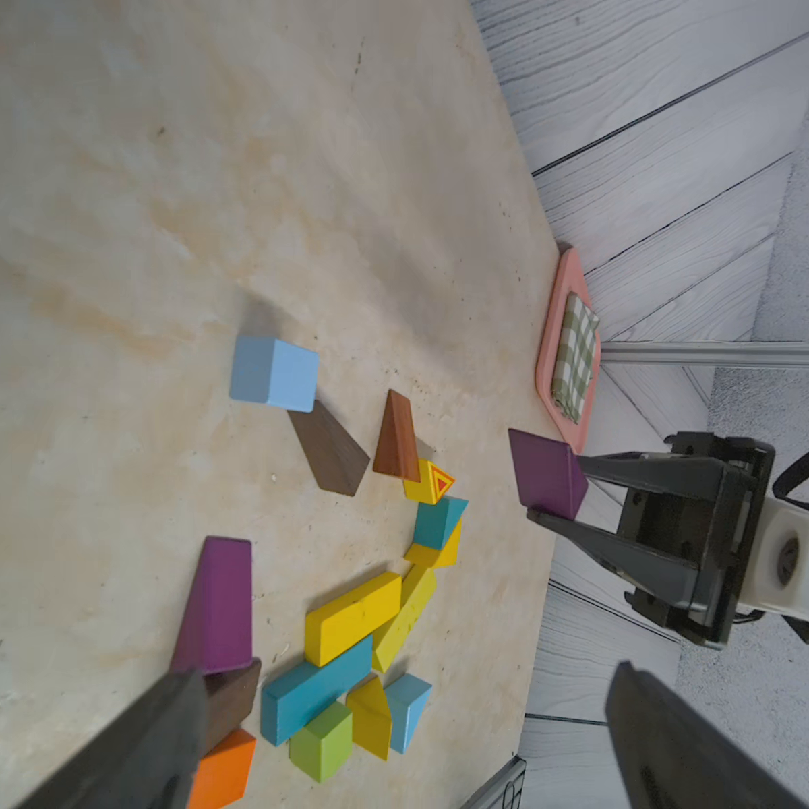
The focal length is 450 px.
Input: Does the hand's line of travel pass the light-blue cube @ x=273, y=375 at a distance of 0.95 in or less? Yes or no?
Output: No
